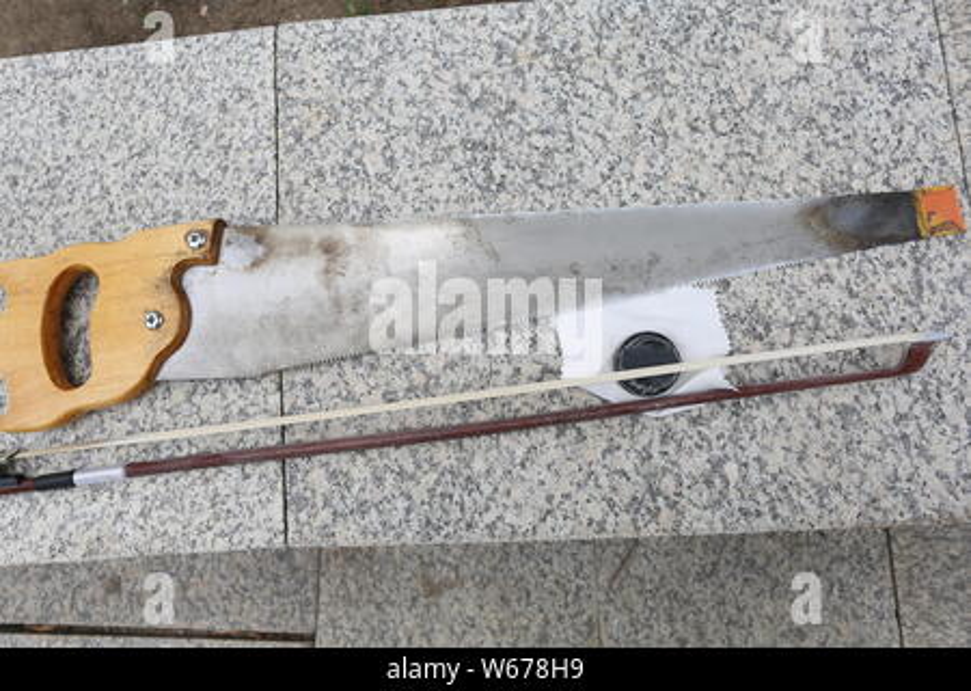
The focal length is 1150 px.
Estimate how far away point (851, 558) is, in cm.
94.3
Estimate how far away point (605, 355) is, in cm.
82.6
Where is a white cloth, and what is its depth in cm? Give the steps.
Pixel: (635, 318)
Opposite edges: (559, 342), (723, 331)
Apparent span = √((723 - 559)² + (342 - 331)²) = 164 px
Real span ≈ 11.8 cm
Distance = focal length × real span / apparent span = 1150 × 11.8 / 164 = 82.7 cm
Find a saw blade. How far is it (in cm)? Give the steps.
Pixel: (477, 251)
Opposite edges: (193, 309), (918, 212)
Apparent span = √((918 - 193)² + (309 - 212)²) = 731 px
Real span ≈ 53.4 cm
Distance = focal length × real span / apparent span = 1150 × 53.4 / 731 = 84.0 cm
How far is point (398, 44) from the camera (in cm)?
89.2
